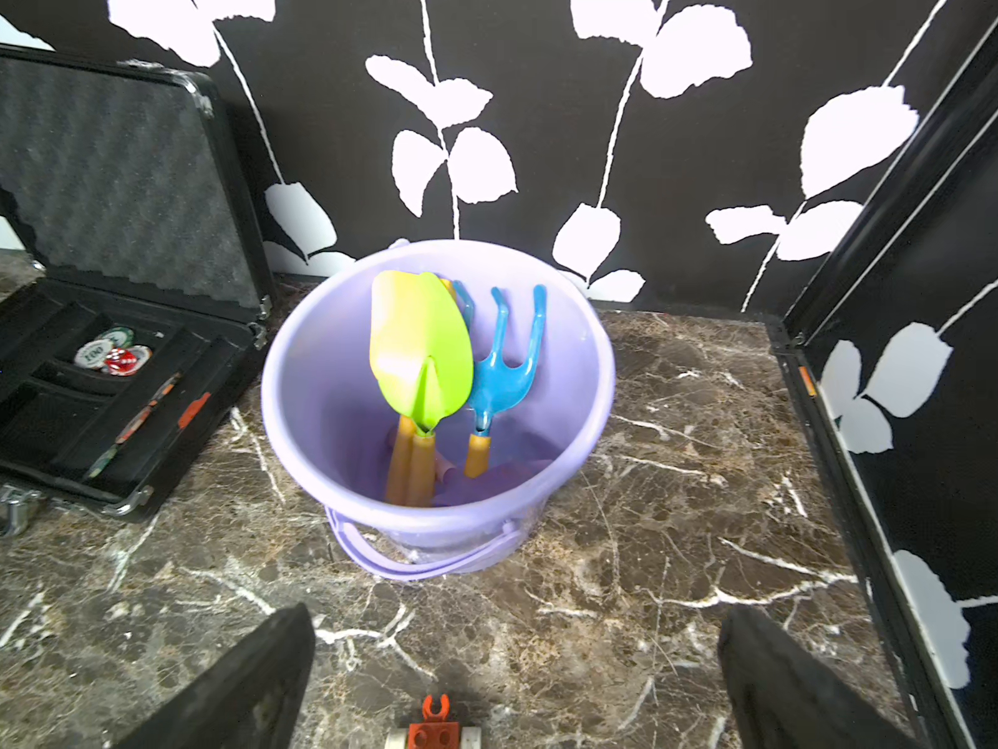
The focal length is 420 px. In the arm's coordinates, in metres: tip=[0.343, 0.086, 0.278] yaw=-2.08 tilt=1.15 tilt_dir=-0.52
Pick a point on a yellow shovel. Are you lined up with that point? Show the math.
Yellow shovel: at (394, 305)
Where the gripper would land if lowered vertically: (509, 713)
Error right in the picture ≈ -0.088 m
Error up in the picture ≈ 0.217 m
Picture right, in the arm's axes = (cos(yaw), sin(yaw)) = (cos(-2.08), sin(-2.08)) = (-0.487, -0.873)
Picture up, in the arm's axes = (-sin(yaw), cos(yaw)) = (0.873, -0.487)
Move = error right * picture right + error up * picture up = -0.088 * (-0.487, -0.873) + 0.217 * (0.873, -0.487) = (0.232, -0.029) m
Goal = tip + move = (0.343, 0.086) + (0.232, -0.029) = (0.575, 0.057) m
Length of the move = sqrt(0.232^2 + (-0.029)^2) = 0.234 m
Lined up (within 0.02 m)? 0.234 >= 0.02, so no
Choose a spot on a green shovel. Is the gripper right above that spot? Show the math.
Green shovel: at (430, 362)
Where the gripper would land if lowered vertically: (509, 713)
Error right in the picture ≈ -0.061 m
Error up in the picture ≈ 0.186 m
Picture right, in the arm's axes = (cos(yaw), sin(yaw)) = (cos(-2.08), sin(-2.08)) = (-0.487, -0.873)
Picture up, in the arm's axes = (-sin(yaw), cos(yaw)) = (0.873, -0.487)
Move = error right * picture right + error up * picture up = -0.061 * (-0.487, -0.873) + 0.186 * (0.873, -0.487) = (0.192, -0.037) m
Goal = tip + move = (0.343, 0.086) + (0.192, -0.037) = (0.535, 0.049) m
Length of the move = sqrt(0.192^2 + (-0.037)^2) = 0.196 m
Lined up (within 0.02 m)? 0.196 >= 0.02, so no
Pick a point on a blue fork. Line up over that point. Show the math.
Blue fork: at (504, 370)
Where the gripper would land if lowered vertically: (509, 713)
Error right in the picture ≈ -0.007 m
Error up in the picture ≈ 0.199 m
Picture right, in the arm's axes = (cos(yaw), sin(yaw)) = (cos(-2.08), sin(-2.08)) = (-0.487, -0.873)
Picture up, in the arm's axes = (-sin(yaw), cos(yaw)) = (0.873, -0.487)
Move = error right * picture right + error up * picture up = -0.007 * (-0.487, -0.873) + 0.199 * (0.873, -0.487) = (0.177, -0.091) m
Goal = tip + move = (0.343, 0.086) + (0.177, -0.091) = (0.520, -0.005) m
Length of the move = sqrt(0.177^2 + (-0.091)^2) = 0.199 m
Lined up already (within 0.02 m)? 0.199 >= 0.02, so no
